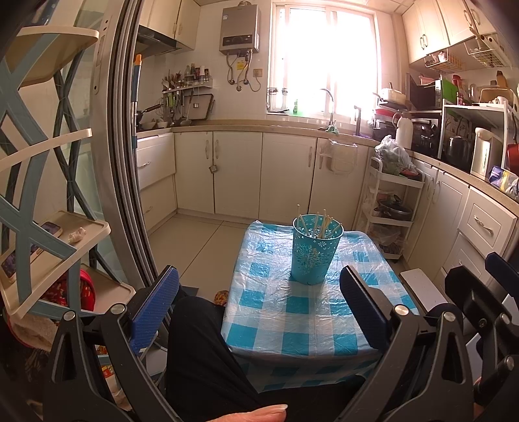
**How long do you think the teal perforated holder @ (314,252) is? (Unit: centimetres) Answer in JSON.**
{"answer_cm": 20}

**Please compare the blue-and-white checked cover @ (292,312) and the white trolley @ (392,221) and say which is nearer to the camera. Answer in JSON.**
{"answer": "blue-and-white checked cover"}

